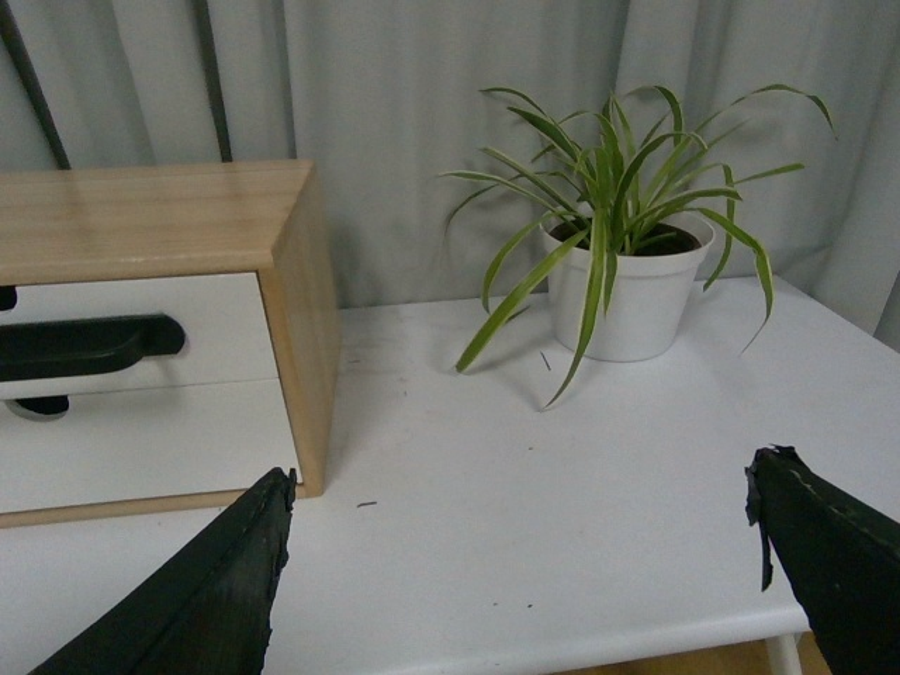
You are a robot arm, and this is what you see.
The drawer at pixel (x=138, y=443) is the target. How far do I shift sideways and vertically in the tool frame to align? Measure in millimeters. 234 to the left and 193 down
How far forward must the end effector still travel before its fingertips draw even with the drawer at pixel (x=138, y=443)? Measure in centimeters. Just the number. 23.4
